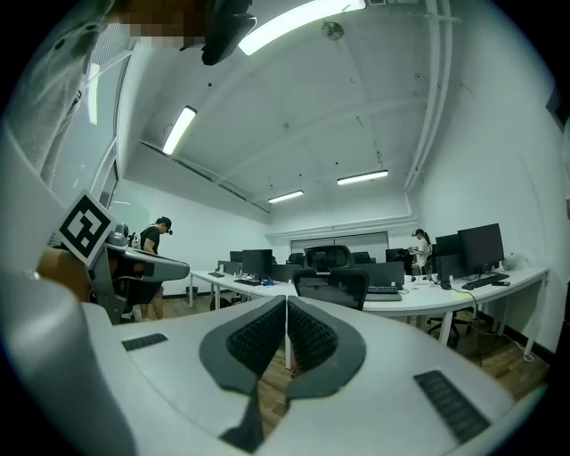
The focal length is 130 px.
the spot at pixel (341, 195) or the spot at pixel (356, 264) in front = spot at pixel (356, 264)
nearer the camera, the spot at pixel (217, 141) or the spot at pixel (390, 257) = spot at pixel (217, 141)
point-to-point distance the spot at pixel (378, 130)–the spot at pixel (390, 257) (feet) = 10
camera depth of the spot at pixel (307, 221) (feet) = 16
